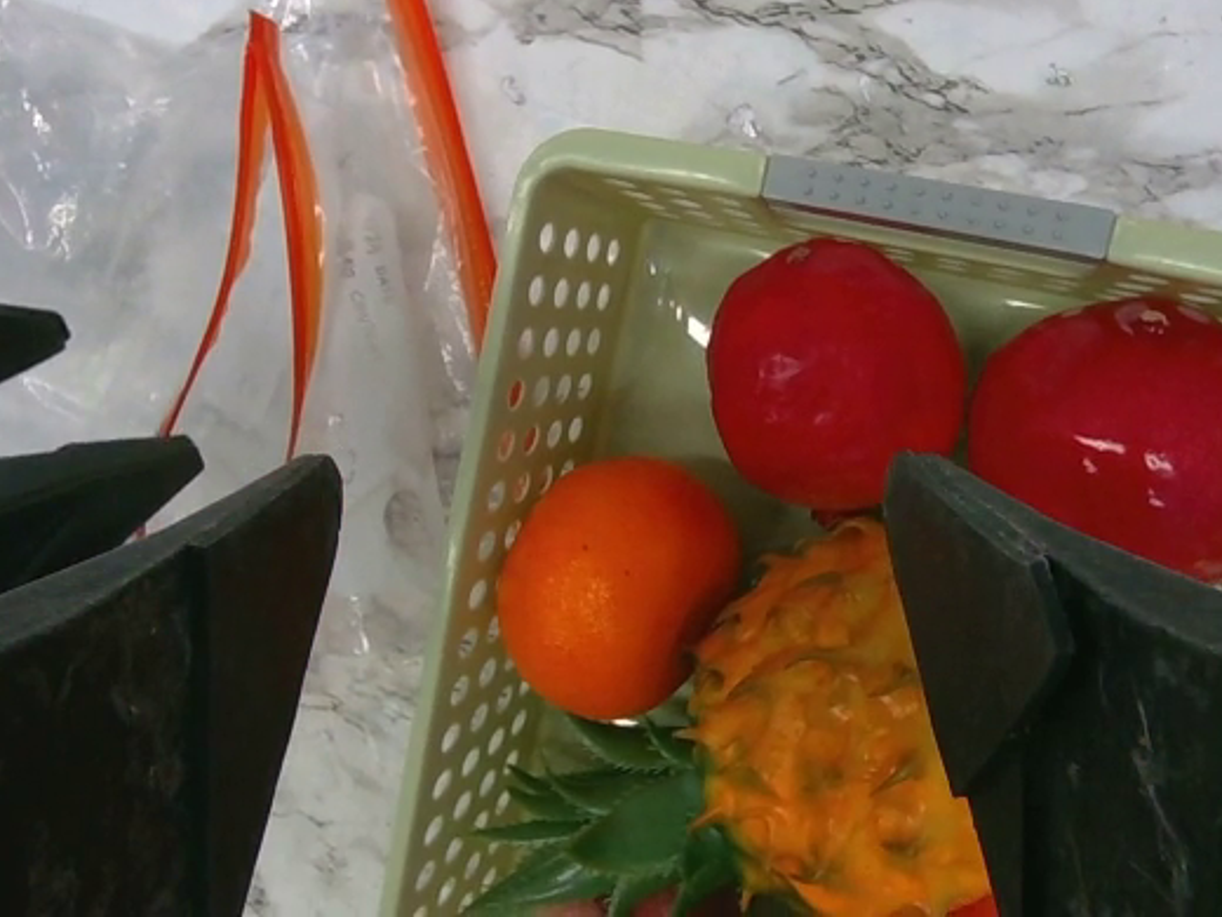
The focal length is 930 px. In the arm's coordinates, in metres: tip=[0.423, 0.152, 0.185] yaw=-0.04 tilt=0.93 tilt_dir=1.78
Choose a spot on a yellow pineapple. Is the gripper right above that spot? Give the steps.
Yellow pineapple: pixel (837, 730)
Where the gripper would land: (741, 430)
Offset right in the image ≈ 0.028 m
Offset up in the image ≈ -0.066 m
Image right, in the arm's axes = (cos(yaw), sin(yaw)) = (cos(-0.04), sin(-0.04)) = (0.999, -0.040)
Image up, in the arm's axes = (-sin(yaw), cos(yaw)) = (0.040, 0.999)
Move = offset right * image right + offset up * image up = 0.028 * (0.999, -0.040) + (-0.066) * (0.040, 0.999) = (0.025, -0.067) m
Goal = tip + move = (0.423, 0.152) + (0.025, -0.067) = (0.448, 0.085) m
Distance to move = sqrt(0.025^2 + (-0.067)^2) = 0.072 m
Lined up (within 0.02 m)? 0.072 >= 0.02, so no
